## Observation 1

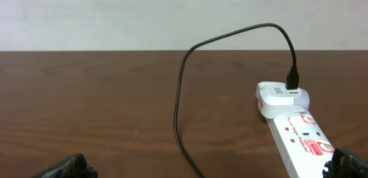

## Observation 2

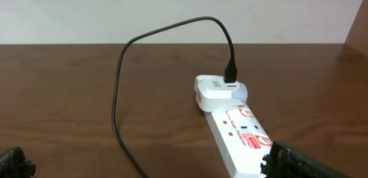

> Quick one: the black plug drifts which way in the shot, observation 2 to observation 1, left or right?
right
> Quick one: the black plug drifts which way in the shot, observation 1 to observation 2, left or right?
left
